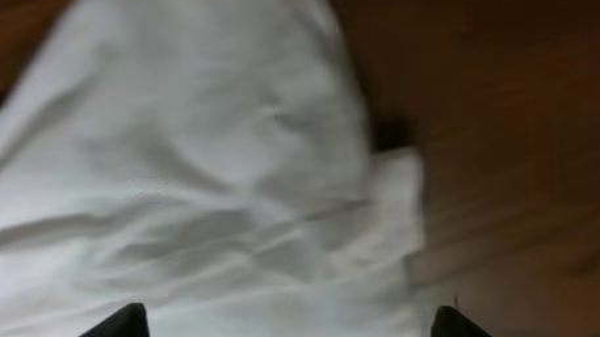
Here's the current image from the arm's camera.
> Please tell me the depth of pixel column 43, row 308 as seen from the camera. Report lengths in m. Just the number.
0.229
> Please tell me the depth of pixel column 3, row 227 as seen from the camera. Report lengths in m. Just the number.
0.212
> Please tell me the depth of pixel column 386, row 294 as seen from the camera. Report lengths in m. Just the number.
0.203
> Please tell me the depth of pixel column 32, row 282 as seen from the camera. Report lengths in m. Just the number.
0.223
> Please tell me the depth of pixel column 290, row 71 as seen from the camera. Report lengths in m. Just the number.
0.172
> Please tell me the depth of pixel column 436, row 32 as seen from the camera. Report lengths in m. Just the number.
0.162
